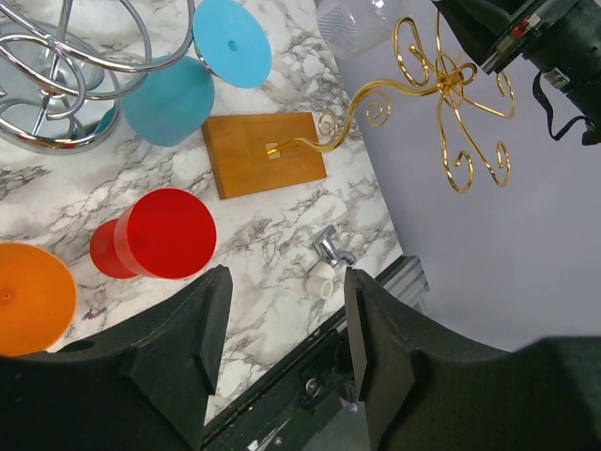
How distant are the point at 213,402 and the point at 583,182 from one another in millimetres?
648

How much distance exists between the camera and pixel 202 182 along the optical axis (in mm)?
533

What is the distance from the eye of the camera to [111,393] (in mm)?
58

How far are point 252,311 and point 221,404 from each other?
5.37 inches

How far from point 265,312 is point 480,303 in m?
0.483

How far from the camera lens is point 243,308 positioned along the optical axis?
558 mm

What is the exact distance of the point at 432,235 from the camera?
79.9 centimetres

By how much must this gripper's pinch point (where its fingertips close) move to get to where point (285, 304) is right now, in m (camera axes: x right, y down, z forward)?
(-0.024, 0.104, 0.458)

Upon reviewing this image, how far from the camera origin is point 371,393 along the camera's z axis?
10.4 centimetres

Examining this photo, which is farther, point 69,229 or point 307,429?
point 307,429

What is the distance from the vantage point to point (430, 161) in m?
0.730

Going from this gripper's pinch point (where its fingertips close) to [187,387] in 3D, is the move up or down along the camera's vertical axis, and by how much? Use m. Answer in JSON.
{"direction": "down", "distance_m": 0.023}

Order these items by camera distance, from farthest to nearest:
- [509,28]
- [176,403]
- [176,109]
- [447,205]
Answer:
[447,205]
[176,109]
[509,28]
[176,403]

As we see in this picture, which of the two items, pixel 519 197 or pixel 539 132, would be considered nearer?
pixel 539 132

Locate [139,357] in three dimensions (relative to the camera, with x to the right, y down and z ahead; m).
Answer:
(-0.031, 0.024, 0.068)

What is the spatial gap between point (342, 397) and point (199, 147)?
0.498m

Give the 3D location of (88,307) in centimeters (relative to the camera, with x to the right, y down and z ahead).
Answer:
(-25.1, 9.0, 42.6)

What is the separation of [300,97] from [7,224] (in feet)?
1.592

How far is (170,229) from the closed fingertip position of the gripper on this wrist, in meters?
0.256

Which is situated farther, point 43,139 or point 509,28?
point 43,139

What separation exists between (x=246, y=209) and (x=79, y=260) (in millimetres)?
239

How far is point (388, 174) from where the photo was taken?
0.807m

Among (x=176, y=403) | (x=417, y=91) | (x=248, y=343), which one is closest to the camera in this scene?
(x=176, y=403)

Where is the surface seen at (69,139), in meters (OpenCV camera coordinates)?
(-0.269, -0.104, 0.419)

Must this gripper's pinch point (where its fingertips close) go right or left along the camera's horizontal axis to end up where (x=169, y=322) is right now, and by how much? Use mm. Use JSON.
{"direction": "left", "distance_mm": 26}

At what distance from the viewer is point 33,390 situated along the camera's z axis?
0.046 m

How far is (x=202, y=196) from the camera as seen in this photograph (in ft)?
1.742
